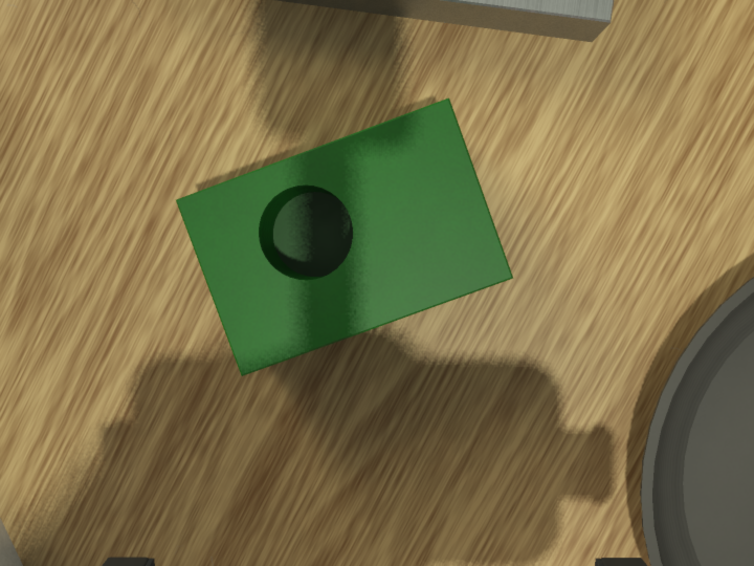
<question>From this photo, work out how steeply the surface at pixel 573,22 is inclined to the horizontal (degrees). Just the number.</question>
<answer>89</answer>
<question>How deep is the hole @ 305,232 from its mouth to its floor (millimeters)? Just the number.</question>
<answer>22</answer>
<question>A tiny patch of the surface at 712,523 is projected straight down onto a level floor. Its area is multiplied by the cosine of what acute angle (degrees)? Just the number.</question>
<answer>0</answer>
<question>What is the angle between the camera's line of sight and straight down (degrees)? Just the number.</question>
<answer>3</answer>
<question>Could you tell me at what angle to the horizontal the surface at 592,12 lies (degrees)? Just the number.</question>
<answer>1</answer>
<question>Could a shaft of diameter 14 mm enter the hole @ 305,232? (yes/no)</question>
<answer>yes</answer>
